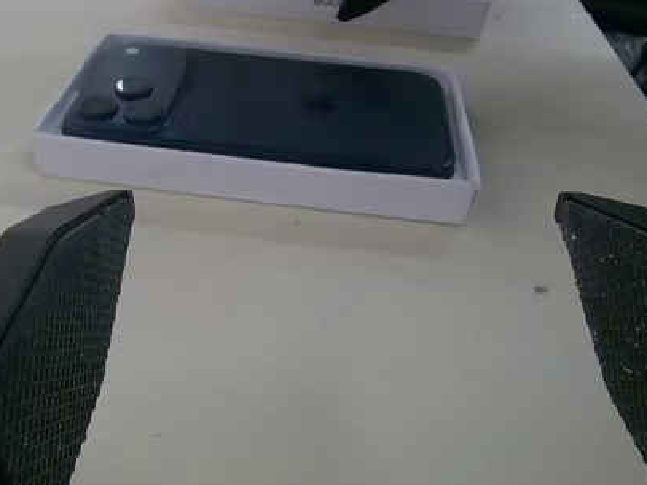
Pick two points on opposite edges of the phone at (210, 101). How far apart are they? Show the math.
Real span ≈ 15.6 cm
Opposite edges: (77, 87), (450, 128)
Span in the image = sqrt((450 - 77)^2 + (128 - 87)^2) = 375 px
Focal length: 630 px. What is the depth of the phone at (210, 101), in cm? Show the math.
Depth = focal length * real span / span in the image = 630 * 15.6 / 375 = 26.2 cm
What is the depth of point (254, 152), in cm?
23.6
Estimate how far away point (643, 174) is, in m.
0.288
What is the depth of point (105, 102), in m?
0.248
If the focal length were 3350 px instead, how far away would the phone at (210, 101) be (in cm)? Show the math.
Depth = focal length * real span / span in the image = 3350 * 15.6 / 375 = 139.4 cm
